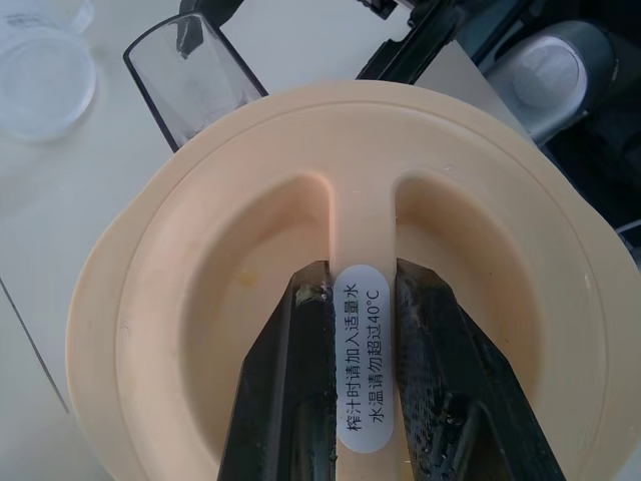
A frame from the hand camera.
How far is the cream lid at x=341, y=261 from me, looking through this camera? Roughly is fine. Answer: 4 inches
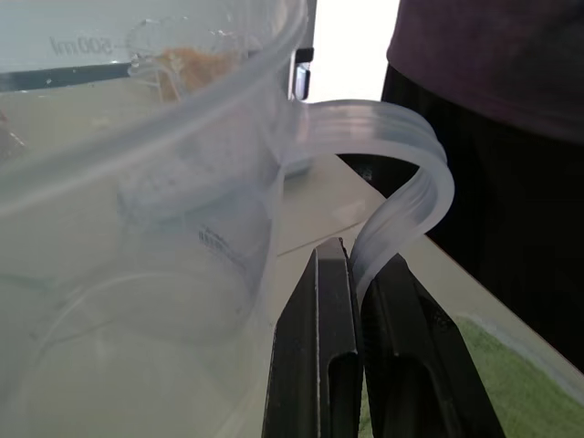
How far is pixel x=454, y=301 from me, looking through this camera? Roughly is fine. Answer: 10 inches
